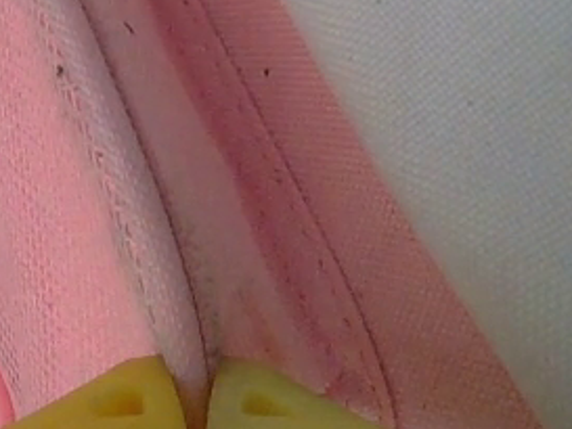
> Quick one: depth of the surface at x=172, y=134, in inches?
The surface at x=172, y=134 sits about 3.8 in away.
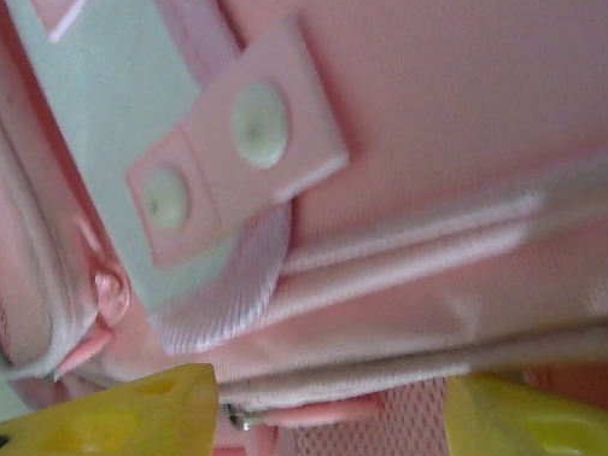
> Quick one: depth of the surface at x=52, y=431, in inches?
The surface at x=52, y=431 sits about 2.7 in away.
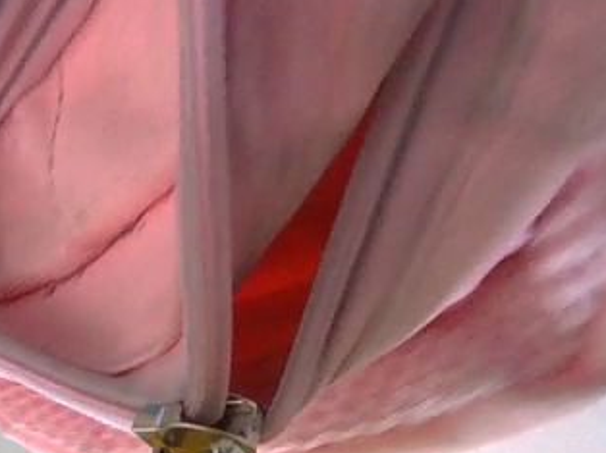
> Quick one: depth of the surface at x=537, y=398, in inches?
The surface at x=537, y=398 sits about 6.4 in away.
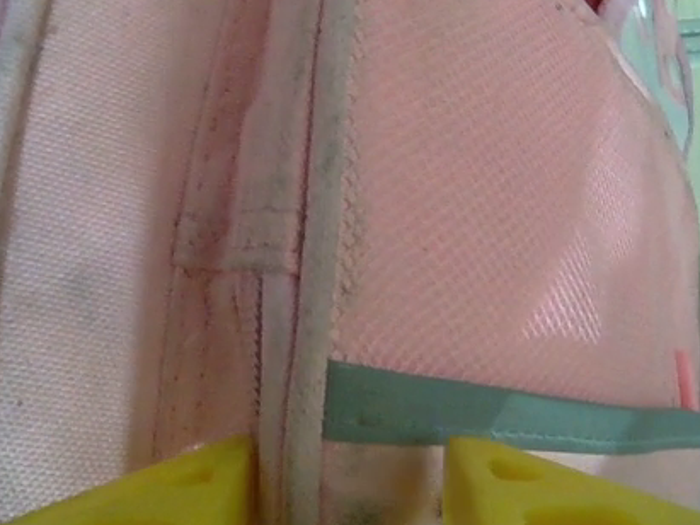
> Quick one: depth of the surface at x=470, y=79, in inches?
The surface at x=470, y=79 sits about 4.6 in away.
